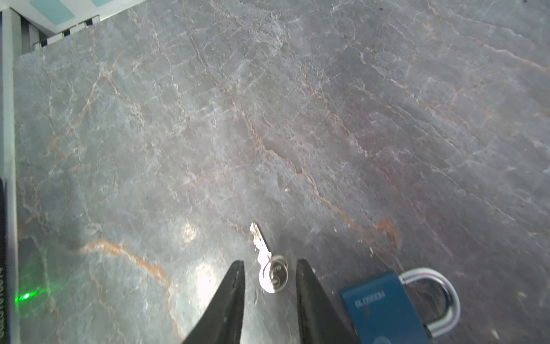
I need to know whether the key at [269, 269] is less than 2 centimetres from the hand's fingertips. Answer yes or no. No.
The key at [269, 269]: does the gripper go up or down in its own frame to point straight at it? Down.
